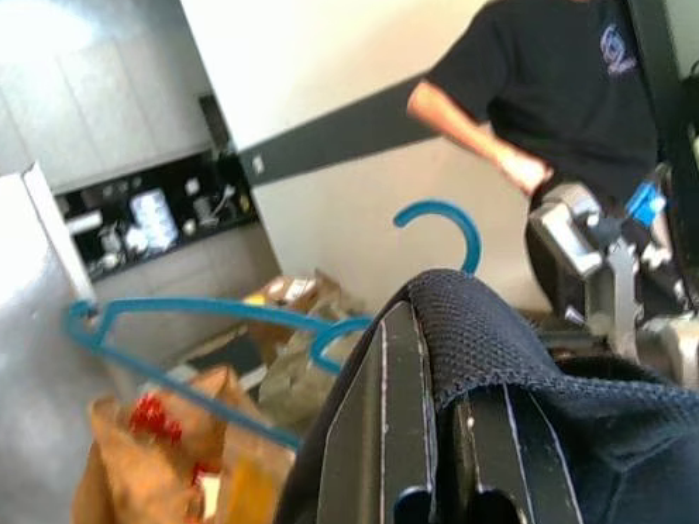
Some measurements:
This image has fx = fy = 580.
Input: How much distance separates the camera from the spot at (x=424, y=352)? No need to be exact.
Output: 8 cm
Input: How much distance separates the camera from the spot at (x=606, y=383)? No need to be exact.
Output: 8 cm
Input: How much distance separates the camera from the spot at (x=519, y=466)? No need to be exact.
Output: 6 cm
